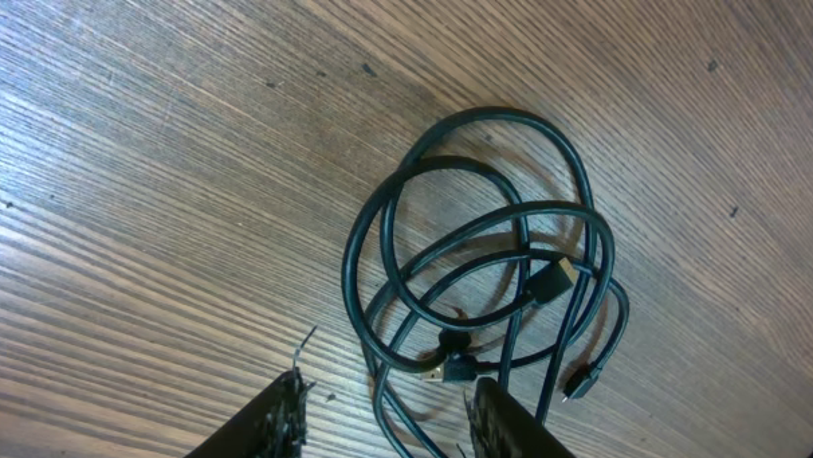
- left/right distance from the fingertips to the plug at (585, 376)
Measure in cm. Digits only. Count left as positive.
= -12
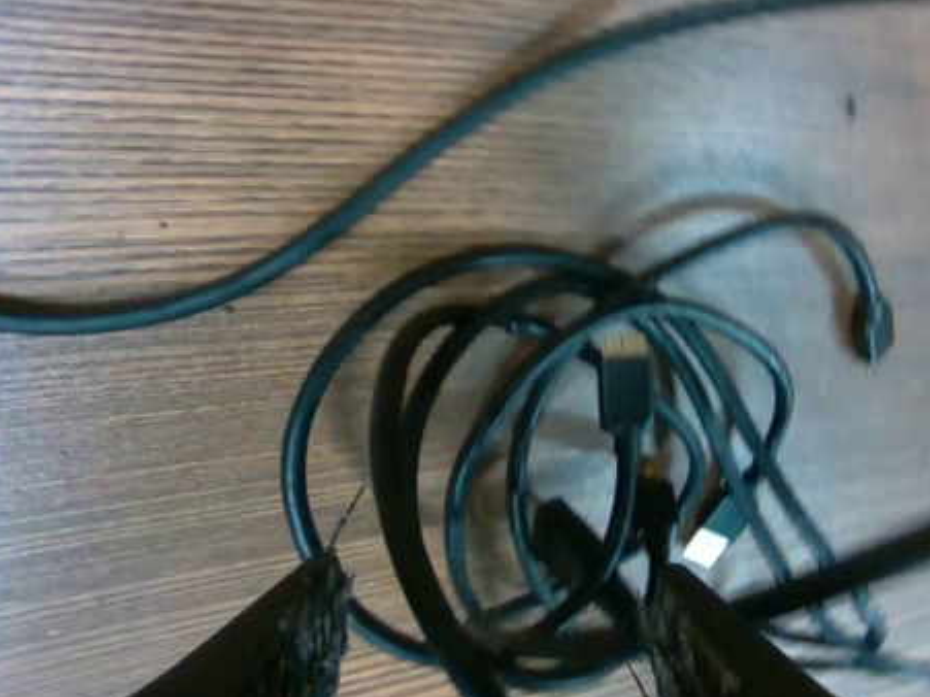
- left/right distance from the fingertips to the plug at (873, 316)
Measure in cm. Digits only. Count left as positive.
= -13
